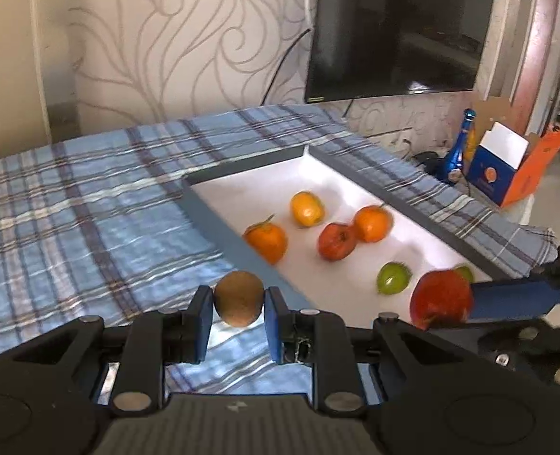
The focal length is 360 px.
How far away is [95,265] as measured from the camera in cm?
28.0

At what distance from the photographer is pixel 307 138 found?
53.1cm

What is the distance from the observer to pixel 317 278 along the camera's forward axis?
0.994 feet

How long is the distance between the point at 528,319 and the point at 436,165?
1331 mm

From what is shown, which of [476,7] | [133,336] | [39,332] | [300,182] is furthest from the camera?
[476,7]

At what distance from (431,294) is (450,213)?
32.5 centimetres

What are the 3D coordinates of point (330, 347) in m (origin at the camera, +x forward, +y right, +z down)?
(0.085, 0.013, 0.030)

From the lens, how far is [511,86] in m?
1.619

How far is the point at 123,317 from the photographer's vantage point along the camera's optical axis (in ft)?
0.809

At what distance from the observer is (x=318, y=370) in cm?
7.6

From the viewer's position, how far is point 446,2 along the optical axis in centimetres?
81.0

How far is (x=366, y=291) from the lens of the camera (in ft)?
0.977

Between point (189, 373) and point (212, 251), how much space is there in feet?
0.402

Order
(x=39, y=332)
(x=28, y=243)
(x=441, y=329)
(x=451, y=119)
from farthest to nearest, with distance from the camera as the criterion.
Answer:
(x=451, y=119) → (x=28, y=243) → (x=39, y=332) → (x=441, y=329)

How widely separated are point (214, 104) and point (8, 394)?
0.692 m

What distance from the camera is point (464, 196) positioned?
466 mm

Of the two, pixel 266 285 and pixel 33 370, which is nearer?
pixel 33 370

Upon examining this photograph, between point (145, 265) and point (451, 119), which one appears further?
point (451, 119)

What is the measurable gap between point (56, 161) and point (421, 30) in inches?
36.05

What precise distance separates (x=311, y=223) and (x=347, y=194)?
0.077m

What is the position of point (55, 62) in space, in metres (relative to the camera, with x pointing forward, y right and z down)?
(0.393, -0.312, -0.234)

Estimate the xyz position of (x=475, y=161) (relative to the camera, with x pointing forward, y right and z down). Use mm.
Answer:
(1296, 811, -258)
